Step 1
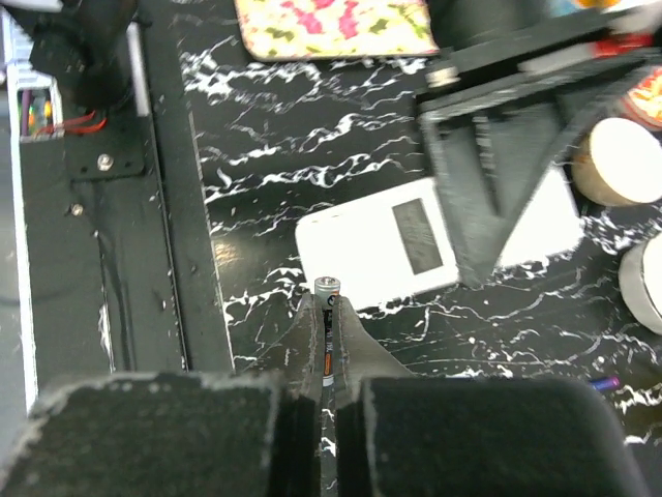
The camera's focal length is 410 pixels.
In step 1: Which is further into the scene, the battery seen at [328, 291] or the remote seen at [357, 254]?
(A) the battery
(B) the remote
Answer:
B
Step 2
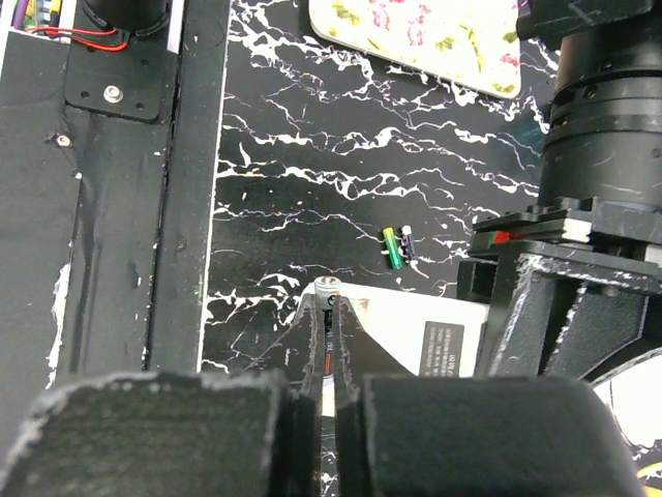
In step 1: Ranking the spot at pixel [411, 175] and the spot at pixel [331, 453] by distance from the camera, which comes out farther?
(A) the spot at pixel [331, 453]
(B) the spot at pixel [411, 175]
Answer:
B
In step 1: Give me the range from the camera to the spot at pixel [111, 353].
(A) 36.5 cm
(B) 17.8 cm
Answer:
A
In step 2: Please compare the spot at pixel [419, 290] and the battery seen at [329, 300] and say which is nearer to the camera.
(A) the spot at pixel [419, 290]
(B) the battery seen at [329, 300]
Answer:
B
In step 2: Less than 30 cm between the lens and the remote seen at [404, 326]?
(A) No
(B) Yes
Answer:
B
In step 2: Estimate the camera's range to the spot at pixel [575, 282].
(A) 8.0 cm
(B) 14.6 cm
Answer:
B
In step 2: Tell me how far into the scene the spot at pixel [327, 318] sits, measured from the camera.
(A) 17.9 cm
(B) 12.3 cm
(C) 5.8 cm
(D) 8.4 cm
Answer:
B
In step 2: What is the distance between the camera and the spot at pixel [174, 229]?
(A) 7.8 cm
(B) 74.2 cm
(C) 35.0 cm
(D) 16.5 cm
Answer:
C
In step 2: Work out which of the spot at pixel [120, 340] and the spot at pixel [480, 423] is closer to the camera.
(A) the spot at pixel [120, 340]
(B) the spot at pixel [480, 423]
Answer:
B
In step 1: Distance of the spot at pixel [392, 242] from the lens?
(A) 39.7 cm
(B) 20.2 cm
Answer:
B
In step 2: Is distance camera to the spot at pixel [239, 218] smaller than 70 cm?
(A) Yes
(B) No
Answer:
A
